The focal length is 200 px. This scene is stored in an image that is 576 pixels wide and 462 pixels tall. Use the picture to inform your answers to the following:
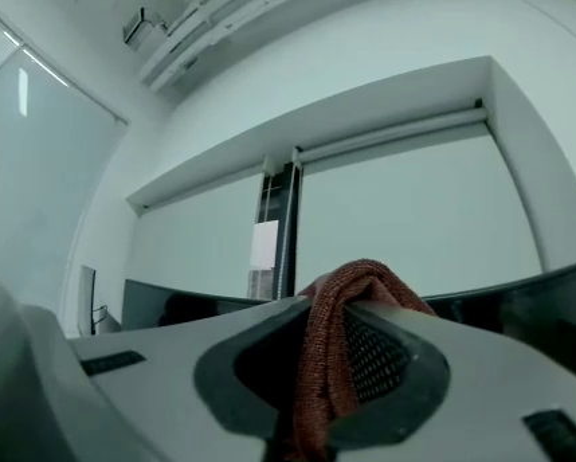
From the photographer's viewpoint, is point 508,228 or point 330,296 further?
point 508,228

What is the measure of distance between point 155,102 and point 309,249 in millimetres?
2075

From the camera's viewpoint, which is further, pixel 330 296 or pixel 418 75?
pixel 418 75

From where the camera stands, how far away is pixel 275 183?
85.9 cm

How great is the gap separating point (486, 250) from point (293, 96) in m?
0.779

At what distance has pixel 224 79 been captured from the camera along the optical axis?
46.04 inches

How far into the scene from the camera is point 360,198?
0.604 m

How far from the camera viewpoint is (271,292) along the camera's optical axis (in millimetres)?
734

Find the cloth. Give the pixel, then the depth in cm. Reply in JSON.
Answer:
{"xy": [332, 347], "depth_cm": 10.4}

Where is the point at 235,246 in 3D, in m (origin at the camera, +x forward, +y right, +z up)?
(0.786, -0.198, -0.060)

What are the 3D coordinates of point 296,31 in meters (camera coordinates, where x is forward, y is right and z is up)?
(0.942, -0.014, 1.266)

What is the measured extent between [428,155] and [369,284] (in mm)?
621

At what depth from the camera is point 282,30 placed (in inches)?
43.18

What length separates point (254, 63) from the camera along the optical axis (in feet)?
3.304

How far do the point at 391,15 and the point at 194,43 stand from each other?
139.7 cm

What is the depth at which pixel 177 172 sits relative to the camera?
3.349 ft

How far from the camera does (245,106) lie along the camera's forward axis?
802mm

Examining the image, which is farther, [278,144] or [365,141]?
[278,144]
